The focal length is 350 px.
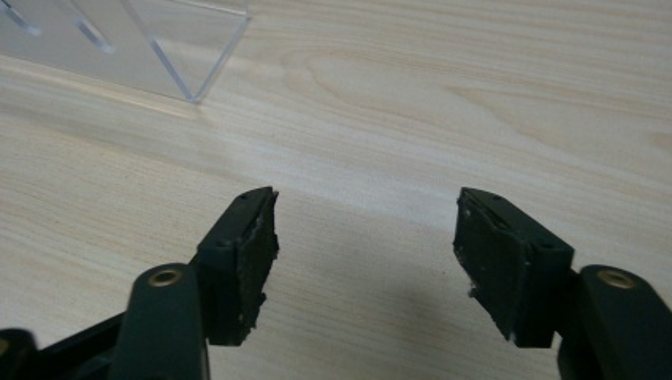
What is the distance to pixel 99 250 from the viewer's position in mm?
137

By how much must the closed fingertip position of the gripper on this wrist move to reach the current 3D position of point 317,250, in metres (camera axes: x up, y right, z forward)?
(-0.017, -0.016, 0.021)

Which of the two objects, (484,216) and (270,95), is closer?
(484,216)

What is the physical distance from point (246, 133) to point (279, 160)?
0.022 metres

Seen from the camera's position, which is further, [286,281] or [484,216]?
[286,281]

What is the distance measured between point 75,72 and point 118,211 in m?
0.087

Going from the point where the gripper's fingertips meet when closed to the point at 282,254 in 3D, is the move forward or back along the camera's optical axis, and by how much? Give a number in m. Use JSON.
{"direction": "forward", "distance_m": 0.021}

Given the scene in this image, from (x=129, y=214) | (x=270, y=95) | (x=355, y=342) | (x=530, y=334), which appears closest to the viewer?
(x=530, y=334)

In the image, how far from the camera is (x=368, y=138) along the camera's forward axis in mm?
153

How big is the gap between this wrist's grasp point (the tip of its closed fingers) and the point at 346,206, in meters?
0.028

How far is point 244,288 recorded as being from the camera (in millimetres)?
70

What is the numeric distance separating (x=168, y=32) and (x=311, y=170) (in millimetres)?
117

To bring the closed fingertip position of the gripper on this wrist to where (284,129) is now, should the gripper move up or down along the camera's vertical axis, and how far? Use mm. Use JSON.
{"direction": "up", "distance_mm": 34}

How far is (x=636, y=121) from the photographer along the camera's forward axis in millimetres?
151

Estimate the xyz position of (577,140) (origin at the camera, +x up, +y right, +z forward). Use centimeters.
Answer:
(2.2, 10.5, 14.8)

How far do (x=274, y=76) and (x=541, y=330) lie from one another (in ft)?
0.490

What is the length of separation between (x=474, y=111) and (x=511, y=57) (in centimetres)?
4.0

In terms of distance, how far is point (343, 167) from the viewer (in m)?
0.148

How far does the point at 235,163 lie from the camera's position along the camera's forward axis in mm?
151

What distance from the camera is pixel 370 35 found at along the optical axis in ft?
0.587

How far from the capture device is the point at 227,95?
0.167 meters

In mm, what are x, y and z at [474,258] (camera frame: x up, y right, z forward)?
(-18, 36, 90)

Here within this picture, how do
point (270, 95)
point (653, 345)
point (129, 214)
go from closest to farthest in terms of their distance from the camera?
point (653, 345)
point (129, 214)
point (270, 95)

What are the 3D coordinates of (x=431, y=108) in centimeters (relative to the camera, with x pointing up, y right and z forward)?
(3.7, 4.4, 15.8)

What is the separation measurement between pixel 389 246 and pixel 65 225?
133 millimetres

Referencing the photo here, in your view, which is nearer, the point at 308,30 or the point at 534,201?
the point at 534,201

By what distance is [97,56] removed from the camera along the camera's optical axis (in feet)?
0.553
